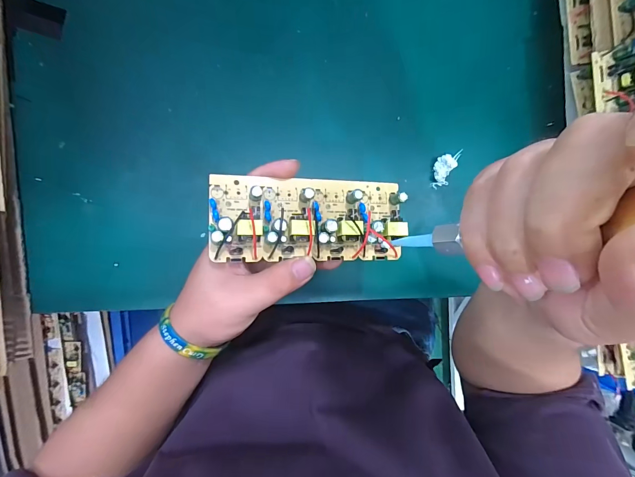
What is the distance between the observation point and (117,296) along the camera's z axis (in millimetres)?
292

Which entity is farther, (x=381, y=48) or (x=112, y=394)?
(x=381, y=48)

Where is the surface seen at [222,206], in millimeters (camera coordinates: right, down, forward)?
(-63, -21, 217)

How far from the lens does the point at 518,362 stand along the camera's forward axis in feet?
0.835

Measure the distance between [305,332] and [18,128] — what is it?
0.314 metres

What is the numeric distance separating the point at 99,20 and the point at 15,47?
0.230 feet

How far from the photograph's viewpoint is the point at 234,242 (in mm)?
215

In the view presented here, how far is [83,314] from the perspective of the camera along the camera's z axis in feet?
2.160

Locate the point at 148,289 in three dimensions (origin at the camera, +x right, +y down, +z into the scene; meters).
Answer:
(-0.159, 0.048, 0.305)

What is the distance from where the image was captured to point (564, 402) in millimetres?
271

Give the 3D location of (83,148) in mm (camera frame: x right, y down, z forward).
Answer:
(-204, -78, 283)

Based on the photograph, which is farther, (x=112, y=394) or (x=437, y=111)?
(x=437, y=111)

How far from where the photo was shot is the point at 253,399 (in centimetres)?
27.7

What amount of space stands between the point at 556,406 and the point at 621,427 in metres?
0.539

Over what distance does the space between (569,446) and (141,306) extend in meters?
0.368

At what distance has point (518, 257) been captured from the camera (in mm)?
115

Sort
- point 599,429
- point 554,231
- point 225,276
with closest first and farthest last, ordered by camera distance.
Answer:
point 554,231, point 225,276, point 599,429

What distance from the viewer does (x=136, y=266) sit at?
30.2 centimetres

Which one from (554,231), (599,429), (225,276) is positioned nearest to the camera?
(554,231)

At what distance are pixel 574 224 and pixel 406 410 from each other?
21.4 centimetres

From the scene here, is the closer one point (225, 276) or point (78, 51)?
point (225, 276)

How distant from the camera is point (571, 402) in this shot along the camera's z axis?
10.71 inches

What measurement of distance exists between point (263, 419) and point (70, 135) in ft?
0.952
